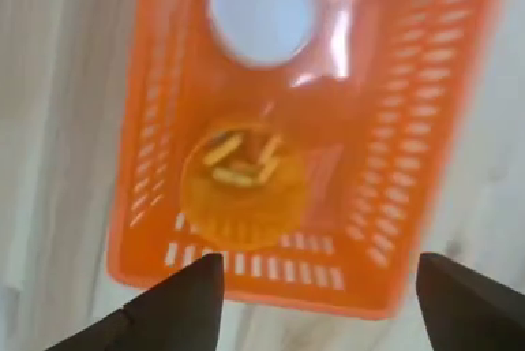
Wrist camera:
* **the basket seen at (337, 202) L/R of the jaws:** right
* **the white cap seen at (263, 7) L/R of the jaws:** left
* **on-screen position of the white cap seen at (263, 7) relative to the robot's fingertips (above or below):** above
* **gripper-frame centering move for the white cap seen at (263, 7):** 2 cm left, then 6 cm up
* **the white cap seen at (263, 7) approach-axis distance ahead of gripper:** 10 cm
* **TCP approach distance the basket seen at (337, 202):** 11 cm
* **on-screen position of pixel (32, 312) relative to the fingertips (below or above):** below
